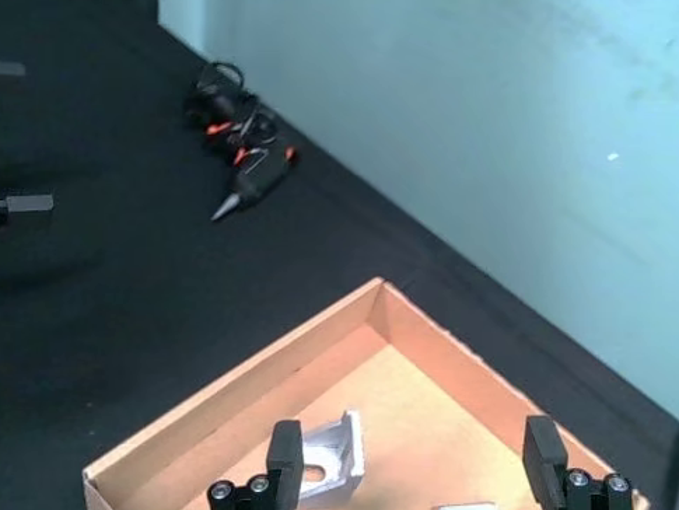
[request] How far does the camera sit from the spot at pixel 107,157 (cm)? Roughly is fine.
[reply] 44 cm
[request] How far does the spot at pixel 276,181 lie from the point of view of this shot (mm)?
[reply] 460 mm
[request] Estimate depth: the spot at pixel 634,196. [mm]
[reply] 613 mm
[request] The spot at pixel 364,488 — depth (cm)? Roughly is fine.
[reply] 30 cm
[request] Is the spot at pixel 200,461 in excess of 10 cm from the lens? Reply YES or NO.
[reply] YES
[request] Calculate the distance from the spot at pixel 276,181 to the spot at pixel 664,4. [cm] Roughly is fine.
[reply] 43 cm
